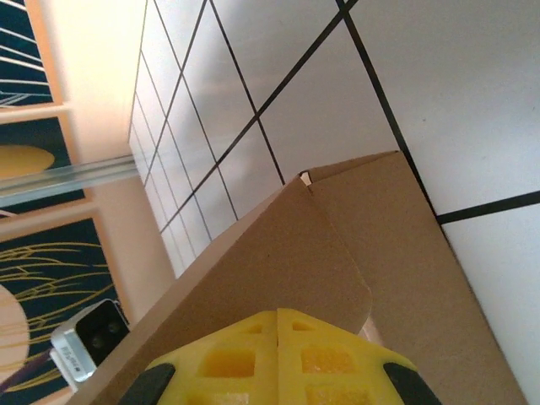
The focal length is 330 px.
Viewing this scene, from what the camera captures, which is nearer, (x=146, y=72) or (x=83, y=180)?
(x=146, y=72)

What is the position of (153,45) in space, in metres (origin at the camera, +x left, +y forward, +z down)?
(0.133, 0.378, -0.184)

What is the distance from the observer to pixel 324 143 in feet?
0.602

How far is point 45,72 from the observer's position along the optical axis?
40.3 centimetres

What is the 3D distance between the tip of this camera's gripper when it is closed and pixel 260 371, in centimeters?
3.2

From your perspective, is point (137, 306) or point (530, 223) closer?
point (530, 223)

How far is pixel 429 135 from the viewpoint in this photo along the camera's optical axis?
131mm

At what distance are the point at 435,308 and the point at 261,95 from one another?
0.162m

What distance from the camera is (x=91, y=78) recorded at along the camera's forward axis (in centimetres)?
44.5

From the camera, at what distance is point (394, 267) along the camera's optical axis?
5.20 inches

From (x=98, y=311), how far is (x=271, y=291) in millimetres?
203

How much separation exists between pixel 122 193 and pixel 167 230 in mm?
220

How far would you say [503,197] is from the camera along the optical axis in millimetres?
114

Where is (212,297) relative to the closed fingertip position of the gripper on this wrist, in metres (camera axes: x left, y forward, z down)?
(0.018, 0.002, -0.008)

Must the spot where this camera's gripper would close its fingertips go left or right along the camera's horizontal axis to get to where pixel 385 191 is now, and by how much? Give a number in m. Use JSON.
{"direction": "right", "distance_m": 0.045}

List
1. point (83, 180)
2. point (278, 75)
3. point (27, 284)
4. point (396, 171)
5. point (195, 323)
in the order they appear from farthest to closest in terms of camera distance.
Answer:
point (83, 180) → point (27, 284) → point (278, 75) → point (396, 171) → point (195, 323)

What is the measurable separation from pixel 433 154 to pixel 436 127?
0.011 meters

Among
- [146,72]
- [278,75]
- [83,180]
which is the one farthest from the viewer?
[83,180]

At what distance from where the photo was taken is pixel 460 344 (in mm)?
132

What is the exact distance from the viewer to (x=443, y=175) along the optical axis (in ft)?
0.428

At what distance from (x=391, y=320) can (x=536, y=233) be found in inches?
2.24

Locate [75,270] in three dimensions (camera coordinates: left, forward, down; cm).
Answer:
(40.2, 68.4, 13.3)

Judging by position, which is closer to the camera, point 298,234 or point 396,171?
point 298,234

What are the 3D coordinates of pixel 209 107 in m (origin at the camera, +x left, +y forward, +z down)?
(0.054, 0.297, -0.088)

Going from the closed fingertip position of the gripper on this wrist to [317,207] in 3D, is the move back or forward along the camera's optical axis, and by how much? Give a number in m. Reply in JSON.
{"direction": "forward", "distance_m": 0.026}

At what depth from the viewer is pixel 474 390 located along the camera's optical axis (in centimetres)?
12.9

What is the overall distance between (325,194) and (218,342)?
7.2cm
